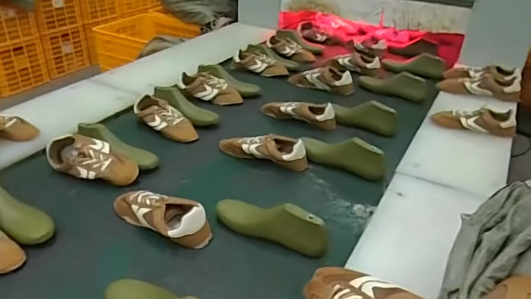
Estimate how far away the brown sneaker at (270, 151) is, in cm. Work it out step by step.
Edge pixels: (219, 141), (308, 162)
Actual size across the view ≈ 24.5 cm
Size in pixels = √((308 - 219)² + (162 - 141)²) = 91 px
Focal length ≈ 430 px
Distance from the camera = focal length × actual size / size in pixels = 430 × 24.5 / 91 = 115.8 cm
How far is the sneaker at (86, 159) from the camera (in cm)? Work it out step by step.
Edge pixels: (46, 147), (139, 173)
Actual size across the view ≈ 24.0 cm
Size in pixels = √((139 - 46)² + (173 - 147)²) = 97 px
Distance from the camera = focal length × actual size / size in pixels = 430 × 24.0 / 97 = 106.4 cm
